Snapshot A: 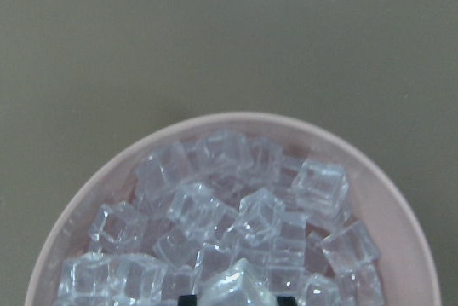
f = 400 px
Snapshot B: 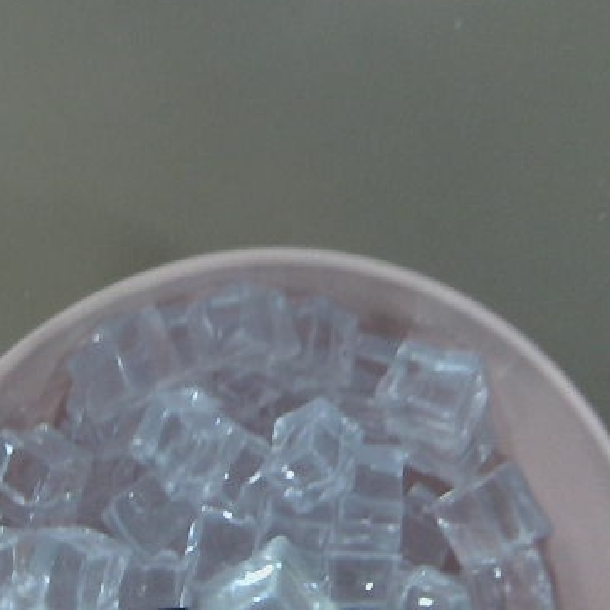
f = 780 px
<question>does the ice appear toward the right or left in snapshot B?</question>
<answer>Right</answer>
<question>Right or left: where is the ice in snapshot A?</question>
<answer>Right</answer>
